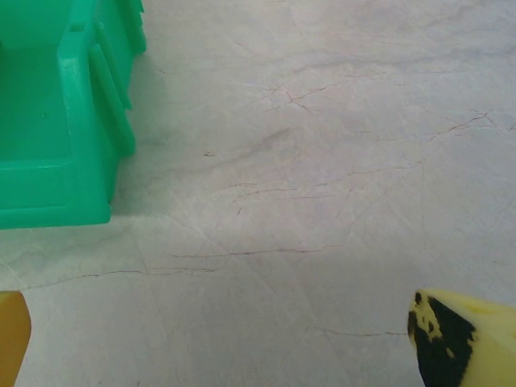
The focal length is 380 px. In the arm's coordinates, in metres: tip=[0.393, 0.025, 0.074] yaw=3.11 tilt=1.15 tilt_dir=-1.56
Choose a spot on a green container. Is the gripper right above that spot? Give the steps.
Green container: pixel (24, 37)
Spot straight below the gripper: (234, 367)
Offset right in the picture ≈ -0.142 m
Offset up in the picture ≈ 0.213 m
Picture right, in the arm's axes = (cos(yaw), sin(yaw)) = (cos(3.11), sin(3.11)) = (-1.000, 0.032)
Picture up, in the arm's axes = (-sin(yaw), cos(yaw)) = (-0.032, -1.000)
Move = offset right · picture right + offset up · picture up = -0.142 · (-1.000, 0.032) + 0.213 · (-0.032, -1.000) = (0.135, -0.218) m
New position = tip + move = (0.393, 0.025) + (0.135, -0.218) = (0.528, -0.193) m
Distance to move = √(0.135² + (-0.218)²) = 0.256 m
Lined up (within 0.02 m)? 0.256 ≥ 0.02, so no
